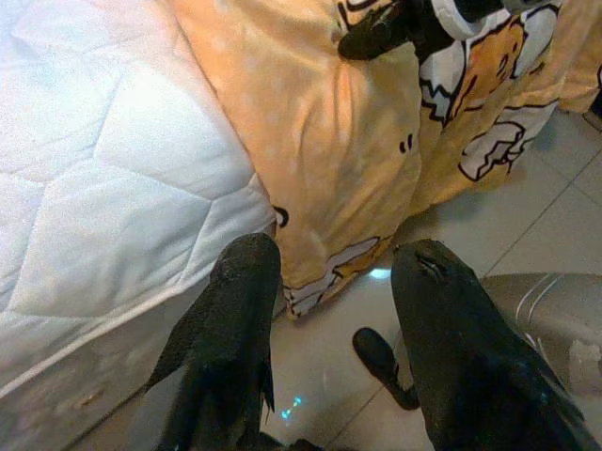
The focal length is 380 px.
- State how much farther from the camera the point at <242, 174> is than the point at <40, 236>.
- Around 0.068m.
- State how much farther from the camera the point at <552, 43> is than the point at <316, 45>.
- Around 0.238m.
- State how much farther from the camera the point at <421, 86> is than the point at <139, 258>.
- Around 0.108m.
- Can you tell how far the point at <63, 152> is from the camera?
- Around 0.260m.
